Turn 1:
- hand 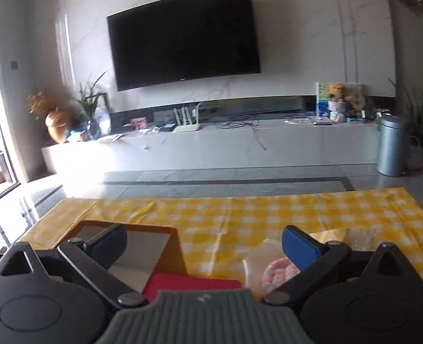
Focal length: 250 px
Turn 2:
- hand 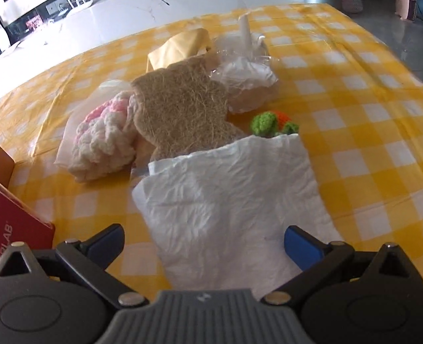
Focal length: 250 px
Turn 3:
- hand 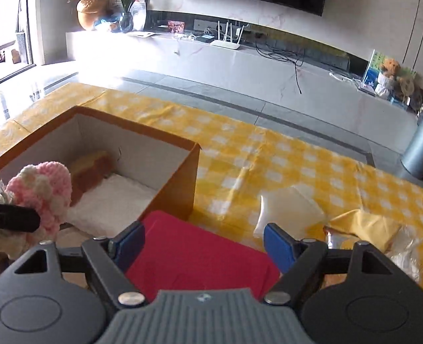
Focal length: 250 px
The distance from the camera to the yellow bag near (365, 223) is 0.31 m.
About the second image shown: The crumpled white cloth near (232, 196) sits 0.13 m from the camera.
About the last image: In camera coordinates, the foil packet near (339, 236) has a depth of 0.32 m.
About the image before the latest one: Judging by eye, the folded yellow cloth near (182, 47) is 0.22 m from the camera.
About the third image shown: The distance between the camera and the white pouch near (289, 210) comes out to 0.36 m.
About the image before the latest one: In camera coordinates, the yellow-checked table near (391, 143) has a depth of 0.20 m.
